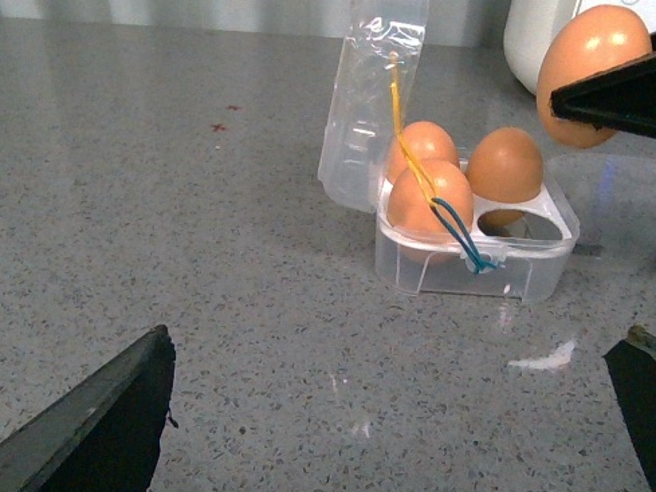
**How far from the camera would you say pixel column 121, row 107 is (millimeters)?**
470 millimeters

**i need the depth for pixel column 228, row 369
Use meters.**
0.222 meters

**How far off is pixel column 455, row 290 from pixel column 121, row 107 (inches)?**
13.8 inches

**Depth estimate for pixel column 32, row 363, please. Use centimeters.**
22.2 centimeters

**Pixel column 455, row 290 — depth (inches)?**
10.4 inches

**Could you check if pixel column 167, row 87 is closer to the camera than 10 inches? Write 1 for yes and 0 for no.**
0

